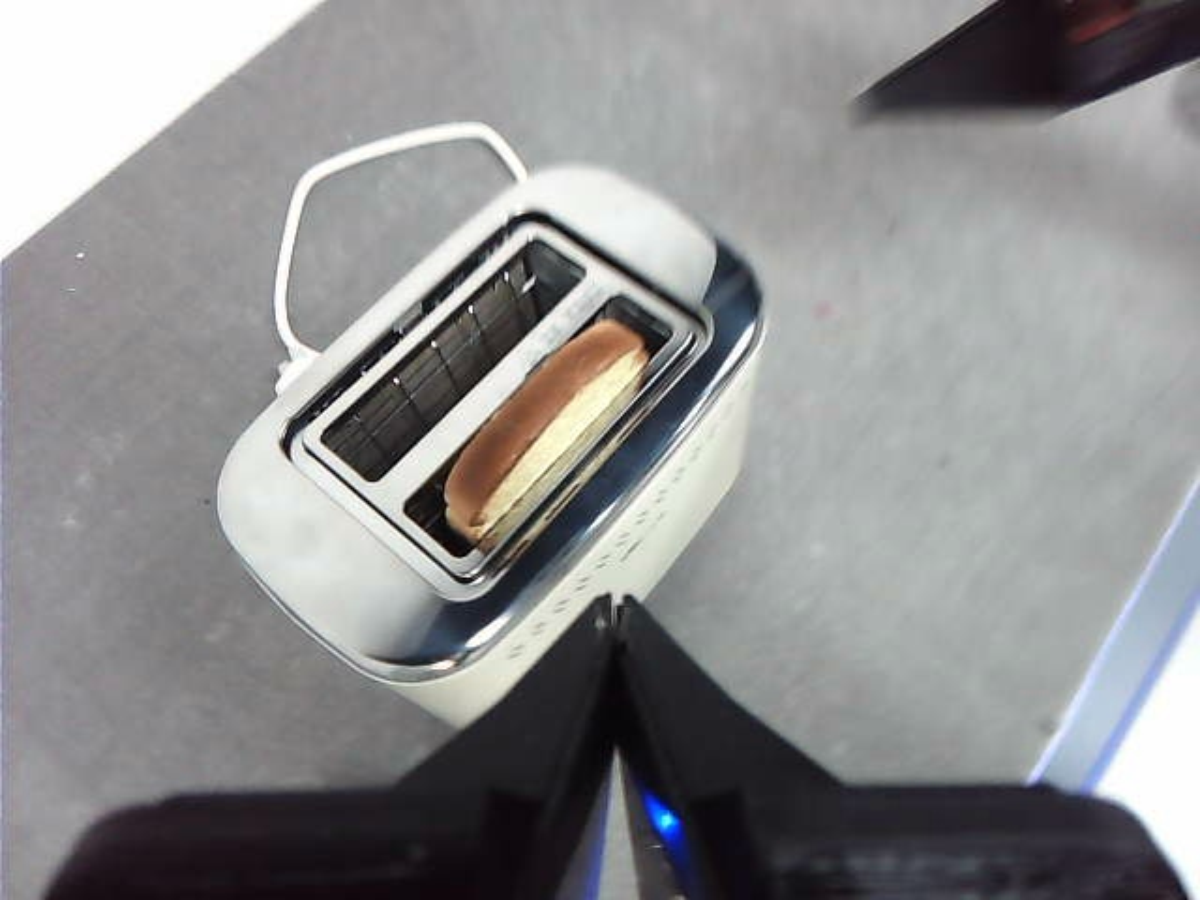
(1) In the real world, how long is the bread?
Solution: Around 0.115 metres.
(2) Looking at this photo, what's the depth of the bread?
Solution: Around 0.360 metres.
(3) I'm curious how wide the bread is.
Solution: Around 0.038 metres.
